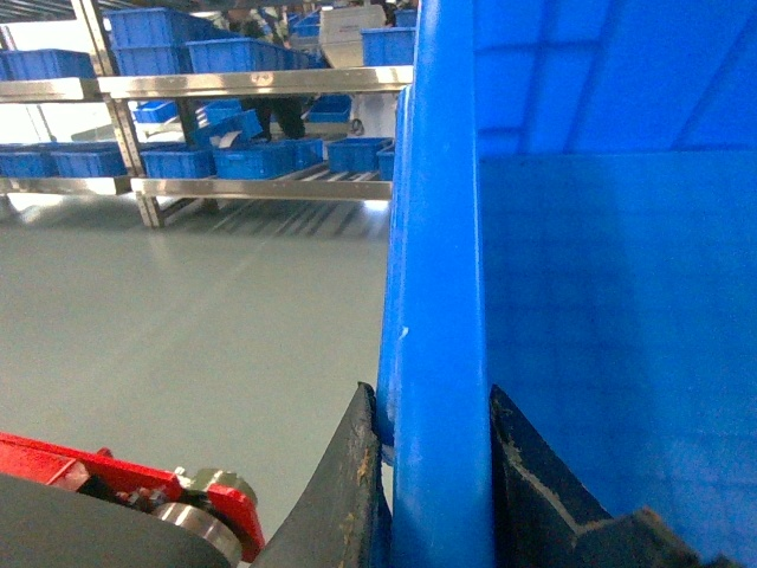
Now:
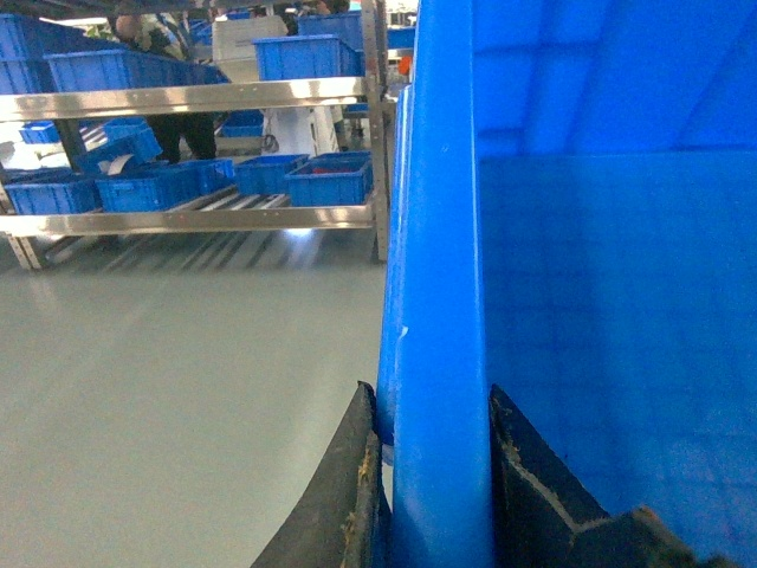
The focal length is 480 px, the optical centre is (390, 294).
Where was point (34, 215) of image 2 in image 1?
[161, 179]
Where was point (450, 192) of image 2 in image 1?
moved
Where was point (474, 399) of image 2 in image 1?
on the gripper
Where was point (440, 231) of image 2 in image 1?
moved
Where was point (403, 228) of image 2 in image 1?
moved
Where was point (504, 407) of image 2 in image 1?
on the gripper
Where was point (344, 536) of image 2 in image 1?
on the gripper
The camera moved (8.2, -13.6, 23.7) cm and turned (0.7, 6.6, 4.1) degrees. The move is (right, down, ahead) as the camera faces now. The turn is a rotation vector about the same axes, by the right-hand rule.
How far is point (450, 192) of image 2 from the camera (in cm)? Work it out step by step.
In image 1: it moved, so can't triangulate
Estimated depth ~ 9.6 cm
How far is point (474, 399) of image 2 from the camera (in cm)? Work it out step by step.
In image 1: it moves with the camera, so can't triangulate
Estimated depth ~ 7.8 cm
